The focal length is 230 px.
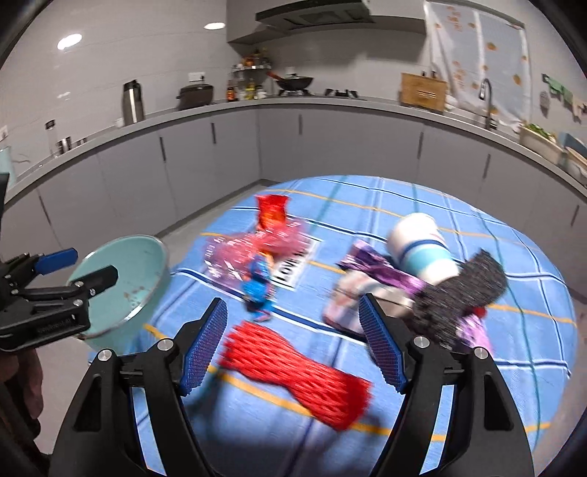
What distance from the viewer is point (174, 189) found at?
1281 millimetres

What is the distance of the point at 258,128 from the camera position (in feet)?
5.475

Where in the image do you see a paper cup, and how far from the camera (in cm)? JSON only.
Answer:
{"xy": [422, 250], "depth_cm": 20.4}

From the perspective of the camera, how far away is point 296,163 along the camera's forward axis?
5.421 feet

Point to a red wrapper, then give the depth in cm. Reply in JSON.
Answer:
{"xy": [272, 213], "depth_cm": 26.7}

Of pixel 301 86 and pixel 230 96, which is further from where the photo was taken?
pixel 230 96

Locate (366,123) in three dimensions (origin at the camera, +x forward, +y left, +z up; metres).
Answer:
(1.195, -0.461, 0.717)

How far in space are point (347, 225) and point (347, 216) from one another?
26 mm

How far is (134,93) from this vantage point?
31.39 inches

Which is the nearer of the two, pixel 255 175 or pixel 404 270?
pixel 404 270

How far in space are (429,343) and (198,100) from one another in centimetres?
180.9

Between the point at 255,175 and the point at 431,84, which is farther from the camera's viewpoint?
the point at 255,175

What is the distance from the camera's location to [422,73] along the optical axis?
113.6 cm

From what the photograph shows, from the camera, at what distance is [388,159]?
4.063ft

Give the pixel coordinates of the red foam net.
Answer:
(297, 382)

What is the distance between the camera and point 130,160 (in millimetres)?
952

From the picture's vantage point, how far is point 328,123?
1.338m

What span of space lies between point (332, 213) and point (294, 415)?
28.5 centimetres

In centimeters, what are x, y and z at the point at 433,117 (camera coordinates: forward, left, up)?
(92.8, -78.9, 67.7)

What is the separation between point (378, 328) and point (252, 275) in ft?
0.451
